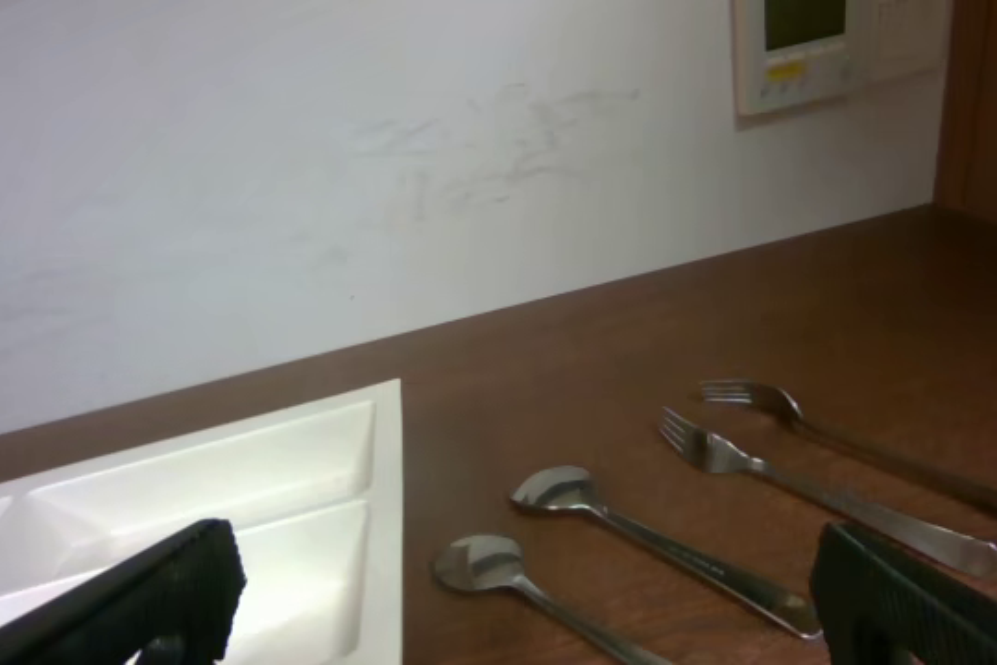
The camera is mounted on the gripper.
Advance the TCP 10 in along its approach direction: would it remain short of the fork near 964,553?
A) No B) Yes
A)
Say the move that gets the fingers lined up with the fork near 964,553.
A) 8.1 in to the right and 5.4 in up B) 8.1 in to the left and 5.4 in up C) 8.1 in to the right and 5.4 in down D) 8.1 in to the left and 5.4 in down
C)
